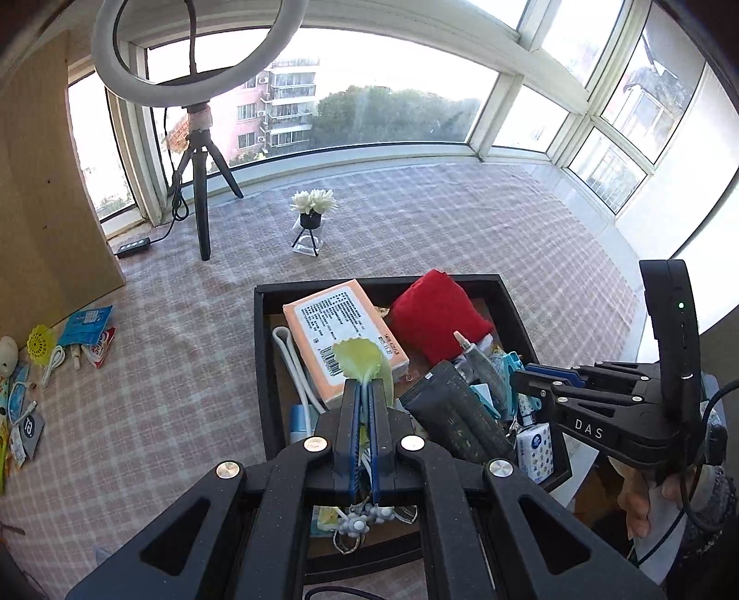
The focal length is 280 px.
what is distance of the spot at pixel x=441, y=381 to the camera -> 10.4 inches
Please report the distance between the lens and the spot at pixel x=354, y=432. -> 3.4 inches
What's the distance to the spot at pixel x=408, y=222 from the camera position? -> 19.4 inches
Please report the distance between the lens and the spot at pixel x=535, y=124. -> 29.2 inches
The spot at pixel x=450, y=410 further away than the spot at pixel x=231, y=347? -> no
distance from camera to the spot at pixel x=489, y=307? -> 16.6 inches
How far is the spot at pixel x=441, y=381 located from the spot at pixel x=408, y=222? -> 12.7 inches
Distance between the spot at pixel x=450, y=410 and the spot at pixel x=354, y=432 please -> 7.4 inches
